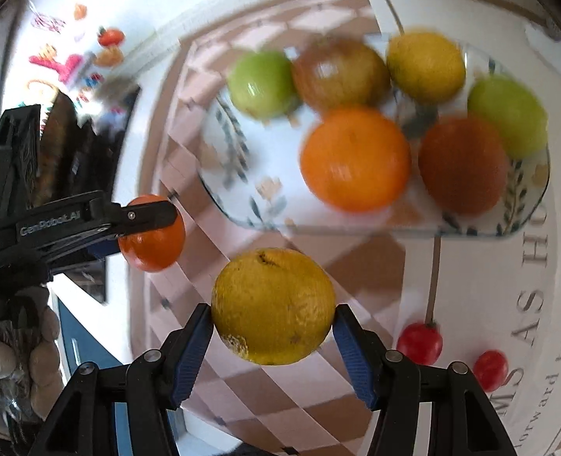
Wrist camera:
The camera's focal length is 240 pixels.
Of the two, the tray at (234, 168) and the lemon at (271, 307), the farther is the tray.
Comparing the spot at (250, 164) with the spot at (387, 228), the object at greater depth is the spot at (250, 164).
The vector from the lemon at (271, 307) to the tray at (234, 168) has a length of 0.139 m.
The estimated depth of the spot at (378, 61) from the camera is 0.109 m.
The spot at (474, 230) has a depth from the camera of 0.102 m.
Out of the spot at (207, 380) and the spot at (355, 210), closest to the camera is the spot at (355, 210).
